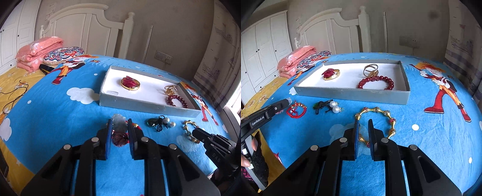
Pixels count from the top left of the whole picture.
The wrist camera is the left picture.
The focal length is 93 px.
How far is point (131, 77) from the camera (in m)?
0.32
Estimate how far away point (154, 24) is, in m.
0.60
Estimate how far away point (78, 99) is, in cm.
19.7
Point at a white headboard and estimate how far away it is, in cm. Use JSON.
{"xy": [84, 29], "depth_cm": 73.2}
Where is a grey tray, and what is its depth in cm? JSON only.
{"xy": [144, 106], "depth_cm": 18.9}
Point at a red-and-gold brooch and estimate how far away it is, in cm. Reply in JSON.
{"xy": [130, 83], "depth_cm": 25.4}
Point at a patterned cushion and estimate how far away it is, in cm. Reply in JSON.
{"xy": [63, 55], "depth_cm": 52.7}
